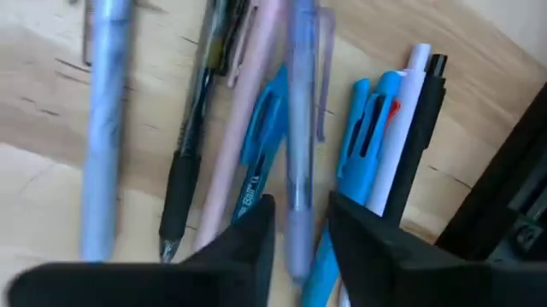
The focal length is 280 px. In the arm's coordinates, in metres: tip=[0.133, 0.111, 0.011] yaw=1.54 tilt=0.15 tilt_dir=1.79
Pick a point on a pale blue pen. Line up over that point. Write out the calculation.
Pale blue pen: at (299, 128)
Spot straight below the gripper: (298, 194)
Gap right in the image ≈ -0.001 m
Gap up in the image ≈ 0.028 m
Image right, in the arm's axes = (cos(yaw), sin(yaw)) = (cos(1.54), sin(1.54)) = (0.031, 1.000)
Image up, in the arm's axes = (-sin(yaw), cos(yaw)) = (-1.000, 0.031)
Move = gap right · image right + gap up · image up = -0.001 · (0.031, 1.000) + 0.028 · (-1.000, 0.031) = (-0.028, 0.000) m
Goal = tip + move = (0.133, 0.111) + (-0.028, 0.000) = (0.105, 0.111) m
Distance to move = √((-0.028)² + 0.000²) = 0.028 m
Lined up before moving (within 0.02 m)? 0.028 ≥ 0.02, so no
